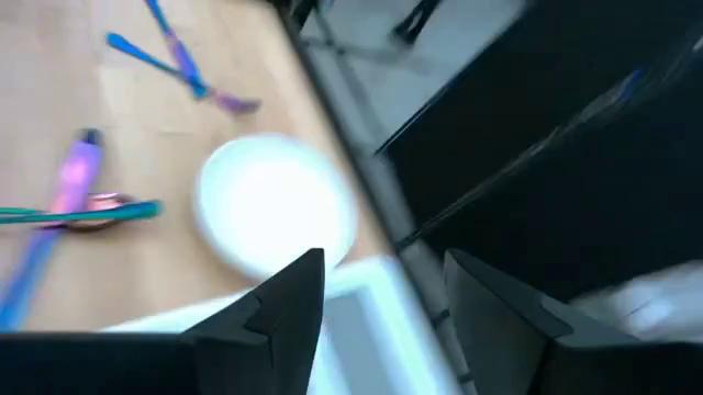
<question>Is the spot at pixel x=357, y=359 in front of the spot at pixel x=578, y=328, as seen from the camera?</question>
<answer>no</answer>
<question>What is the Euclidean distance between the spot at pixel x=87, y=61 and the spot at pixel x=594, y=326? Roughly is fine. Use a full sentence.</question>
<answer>distance from the spot at pixel x=87, y=61 to the spot at pixel x=594, y=326 is roughly 0.53 metres</answer>
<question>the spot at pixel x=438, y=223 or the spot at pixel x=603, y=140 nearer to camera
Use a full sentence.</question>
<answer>Of the spot at pixel x=438, y=223 and the spot at pixel x=603, y=140, the one in front from the camera's view is the spot at pixel x=603, y=140.</answer>
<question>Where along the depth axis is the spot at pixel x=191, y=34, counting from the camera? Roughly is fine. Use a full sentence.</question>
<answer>The spot at pixel x=191, y=34 has a depth from the camera of 0.52 metres.</answer>
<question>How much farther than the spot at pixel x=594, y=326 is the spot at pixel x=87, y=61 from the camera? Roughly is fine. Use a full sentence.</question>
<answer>The range offset of the spot at pixel x=87, y=61 beyond the spot at pixel x=594, y=326 is 0.35 metres.</answer>
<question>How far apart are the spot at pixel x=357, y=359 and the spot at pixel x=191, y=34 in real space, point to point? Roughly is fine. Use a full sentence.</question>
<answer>Measured in 3D, the distance from the spot at pixel x=357, y=359 to the spot at pixel x=191, y=34 is 0.50 metres.</answer>
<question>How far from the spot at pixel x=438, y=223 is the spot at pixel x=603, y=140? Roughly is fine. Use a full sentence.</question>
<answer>The distance separating the spot at pixel x=603, y=140 and the spot at pixel x=438, y=223 is roughly 0.72 metres.</answer>
